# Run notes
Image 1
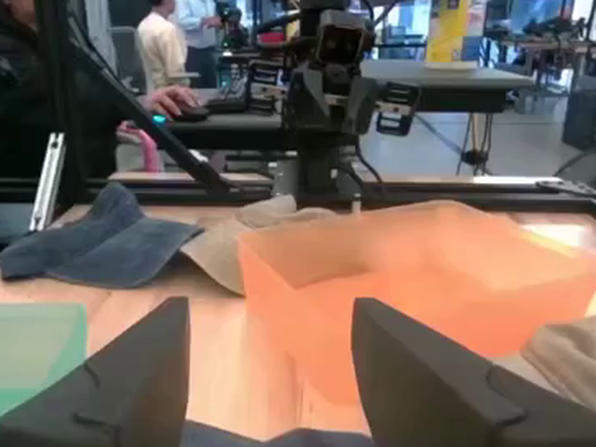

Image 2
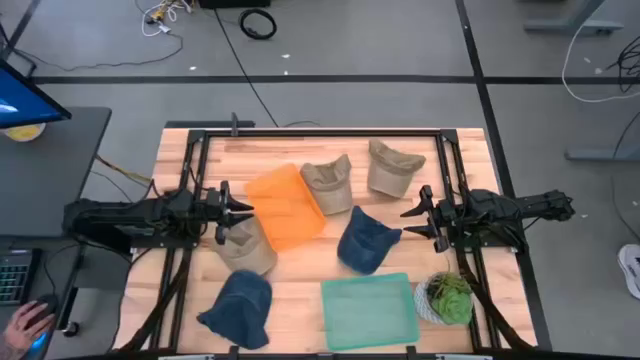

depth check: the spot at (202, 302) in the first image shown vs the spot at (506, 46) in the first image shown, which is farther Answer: the spot at (506, 46) in the first image shown
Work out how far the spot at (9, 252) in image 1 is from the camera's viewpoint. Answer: 53.0 centimeters
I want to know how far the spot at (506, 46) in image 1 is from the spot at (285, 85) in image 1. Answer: 457.0 centimeters
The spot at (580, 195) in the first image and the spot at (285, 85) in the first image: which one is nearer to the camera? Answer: the spot at (285, 85) in the first image
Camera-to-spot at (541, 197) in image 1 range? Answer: 77.7 centimeters
